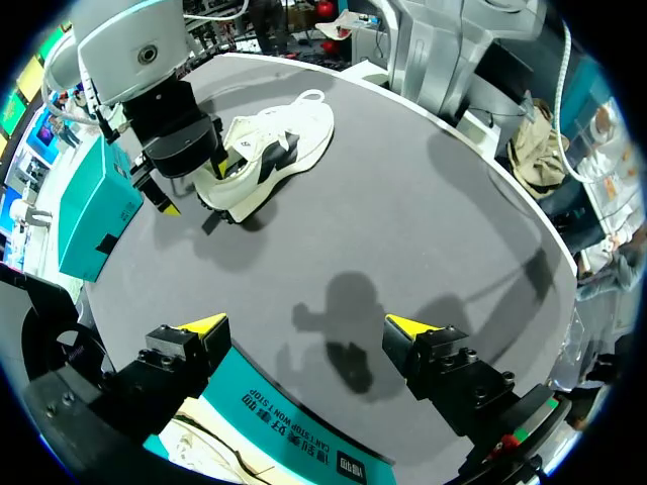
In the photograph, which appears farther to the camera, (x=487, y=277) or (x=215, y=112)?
(x=215, y=112)

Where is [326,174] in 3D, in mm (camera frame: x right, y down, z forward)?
(16, -120, 367)

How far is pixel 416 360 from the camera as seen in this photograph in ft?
0.229

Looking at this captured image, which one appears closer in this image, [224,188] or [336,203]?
[224,188]

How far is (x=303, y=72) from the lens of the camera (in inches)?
19.61

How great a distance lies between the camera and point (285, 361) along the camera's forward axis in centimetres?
27.8

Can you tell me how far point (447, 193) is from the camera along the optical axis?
1.112 feet

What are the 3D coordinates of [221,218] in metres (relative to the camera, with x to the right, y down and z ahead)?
(-0.169, -0.041, 0.353)

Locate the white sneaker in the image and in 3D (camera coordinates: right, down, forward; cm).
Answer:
(268,153), at (-7.6, -13.9, 31.0)

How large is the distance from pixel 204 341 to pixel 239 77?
2.569 ft

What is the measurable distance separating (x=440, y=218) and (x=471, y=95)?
3.004ft

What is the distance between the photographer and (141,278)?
1.100 feet

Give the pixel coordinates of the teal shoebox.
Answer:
[293,449]

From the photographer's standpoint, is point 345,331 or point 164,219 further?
point 164,219

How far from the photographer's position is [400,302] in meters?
0.291

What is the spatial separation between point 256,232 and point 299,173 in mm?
132

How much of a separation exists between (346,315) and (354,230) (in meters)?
0.130

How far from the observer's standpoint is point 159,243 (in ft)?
1.166

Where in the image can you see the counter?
(425, 233)

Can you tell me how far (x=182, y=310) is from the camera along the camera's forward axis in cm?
31.1
